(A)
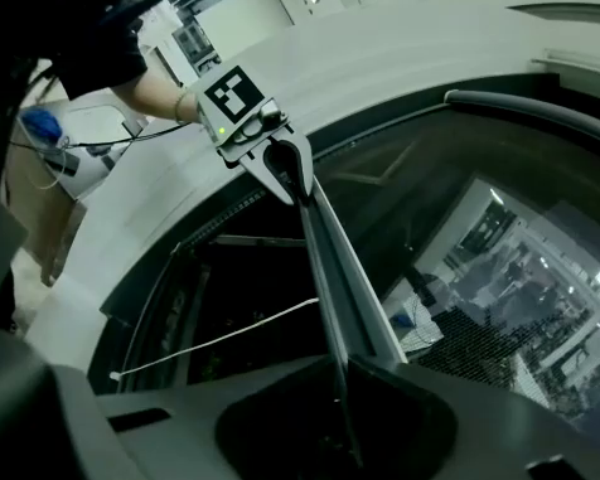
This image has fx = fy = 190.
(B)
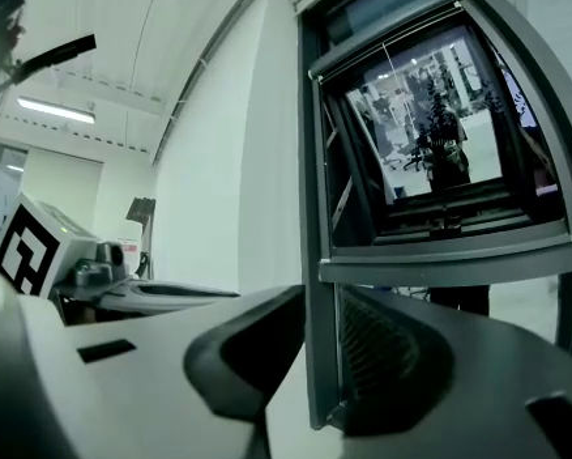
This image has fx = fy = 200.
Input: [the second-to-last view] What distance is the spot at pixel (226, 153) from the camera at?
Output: Estimated at 24.6 centimeters.
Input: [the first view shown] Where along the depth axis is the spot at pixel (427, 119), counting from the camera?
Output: The spot at pixel (427, 119) sits about 31.5 centimeters away.
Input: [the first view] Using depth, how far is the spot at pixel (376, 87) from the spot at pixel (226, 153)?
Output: About 37.9 centimeters, straight-line.
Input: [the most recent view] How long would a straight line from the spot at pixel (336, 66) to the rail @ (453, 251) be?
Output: It comes to 78.1 centimeters.
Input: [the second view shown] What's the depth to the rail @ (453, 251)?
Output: I'd estimate 35.3 centimeters.
